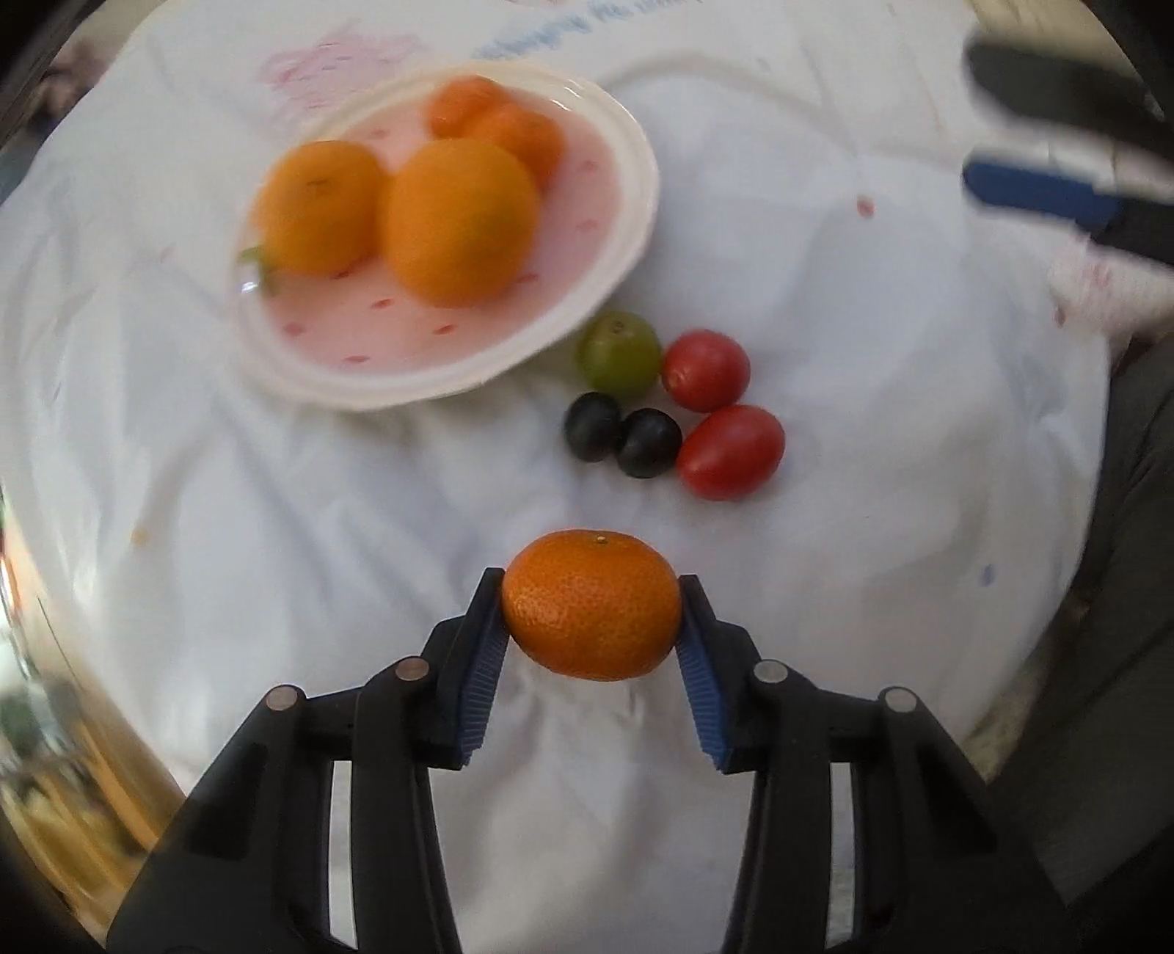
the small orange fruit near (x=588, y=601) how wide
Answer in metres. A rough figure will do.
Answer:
0.04m
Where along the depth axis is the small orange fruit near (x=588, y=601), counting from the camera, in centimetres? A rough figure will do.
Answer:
9cm
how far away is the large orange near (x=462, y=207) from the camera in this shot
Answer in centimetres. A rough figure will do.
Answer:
13cm
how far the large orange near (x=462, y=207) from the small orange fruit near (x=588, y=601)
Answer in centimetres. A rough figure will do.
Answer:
13cm
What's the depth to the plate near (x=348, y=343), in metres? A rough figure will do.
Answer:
0.16m
